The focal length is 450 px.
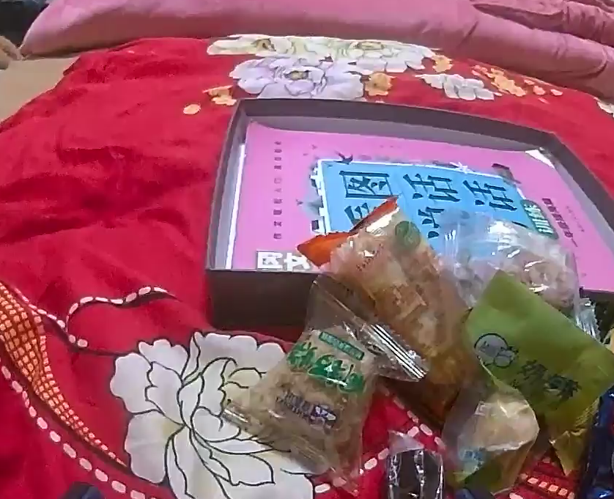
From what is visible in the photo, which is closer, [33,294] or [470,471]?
[470,471]

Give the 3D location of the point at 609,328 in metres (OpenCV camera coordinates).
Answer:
(0.186, 0.036, 0.231)

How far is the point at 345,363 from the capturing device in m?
0.174

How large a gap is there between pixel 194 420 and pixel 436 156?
0.303 meters

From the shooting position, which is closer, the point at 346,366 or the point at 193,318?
the point at 346,366

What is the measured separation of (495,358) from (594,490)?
0.083 meters

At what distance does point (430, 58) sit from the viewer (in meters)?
0.581

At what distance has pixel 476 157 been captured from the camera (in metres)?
0.390

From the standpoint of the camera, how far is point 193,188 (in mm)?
313

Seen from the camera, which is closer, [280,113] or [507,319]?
[507,319]

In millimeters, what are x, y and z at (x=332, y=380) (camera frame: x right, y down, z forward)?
(10, 50, 170)

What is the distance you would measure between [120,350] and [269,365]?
0.069m

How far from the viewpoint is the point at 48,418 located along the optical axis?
16.7 centimetres

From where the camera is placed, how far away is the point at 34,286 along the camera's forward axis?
0.230 metres

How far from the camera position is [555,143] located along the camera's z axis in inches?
15.52

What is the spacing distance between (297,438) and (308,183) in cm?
20.3

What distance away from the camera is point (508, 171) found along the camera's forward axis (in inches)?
14.91
